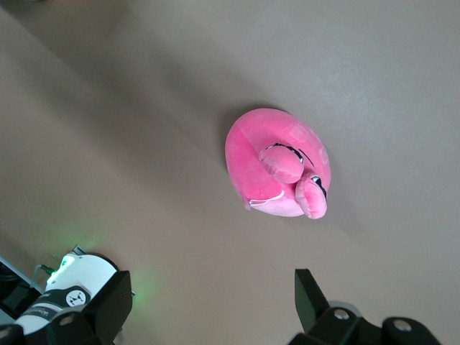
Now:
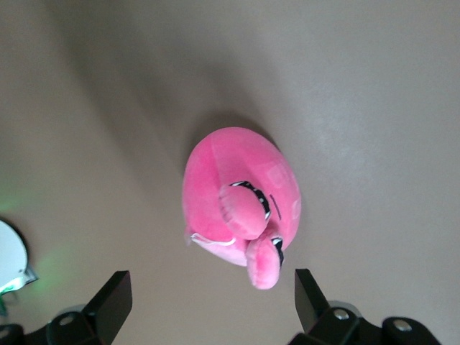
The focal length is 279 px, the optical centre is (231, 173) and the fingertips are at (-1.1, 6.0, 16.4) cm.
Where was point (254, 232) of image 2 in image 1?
[296, 174]
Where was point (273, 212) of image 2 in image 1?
[305, 160]
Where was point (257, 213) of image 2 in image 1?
[293, 158]
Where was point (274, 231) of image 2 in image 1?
[311, 173]
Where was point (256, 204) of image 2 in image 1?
[291, 153]
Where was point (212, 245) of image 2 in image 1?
[267, 203]
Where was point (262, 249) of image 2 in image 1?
[306, 186]
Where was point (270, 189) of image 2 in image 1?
[297, 144]
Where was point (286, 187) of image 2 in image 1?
[309, 140]
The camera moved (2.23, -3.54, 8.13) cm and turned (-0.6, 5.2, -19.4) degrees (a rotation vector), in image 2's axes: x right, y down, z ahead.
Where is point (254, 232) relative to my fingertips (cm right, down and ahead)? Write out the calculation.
In image 1: (296, 174)
Lens distortion: small
Without the rotation = (296, 174) rotated by (0.6, -5.2, 19.4) degrees = (267, 188)
Disparity in y = 188 - 232 = -44 px
Pixels from centre = 188 - 173 = 15 px
Depth = (focal length * move down - pixels from centre * move ahead) / disparity = (279 * (-3.54) - 15 * 8.13) / (-44) = (-987.66 - 121.95) / (-44) = -1109.61 / (-44) = 25.2 cm
Right of the camera = (x - centre x) * depth / focal length = (254 - 231) * 25.2 / 279 = 2.1 cm
Down from the camera = (y - centre y) * depth / focal length = (232 - 173) * 25.2 / 279 = 5.3 cm
Offset = (right, down, depth) - fingertips = (2.1, 5.3, 25.2) - (-1.1, 6.0, 16.4) = (3.2, -0.7, 8.8) cm
Would closing now pinch that exact spot? no
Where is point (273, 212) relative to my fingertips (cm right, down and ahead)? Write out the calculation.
In image 1: (305, 160)
Lens distortion: small
Without the rotation = (305, 160) rotated by (0.6, -5.2, 19.4) degrees = (280, 178)
Disparity in y = 178 - 212 = -34 px
Pixels from centre = 178 - 173 = 5 px
Depth = (focal length * move down - pixels from centre * move ahead) / disparity = (279 * (-3.54) - 5 * 8.13) / (-34) = (-987.66 - 40.65) / (-34) = -1028.31 / (-34) = 30.2 cm
Right of the camera = (x - centre x) * depth / focal length = (273 - 231) * 30.2 / 279 = 4.5 cm
Down from the camera = (y - centre y) * depth / focal length = (212 - 173) * 30.2 / 279 = 4.2 cm
Offset = (right, down, depth) - fingertips = (4.5, 4.2, 30.2) - (-1.1, 6.0, 16.4) = (5.6, -1.8, 13.8) cm
Would closing now pinch that exact spot? no
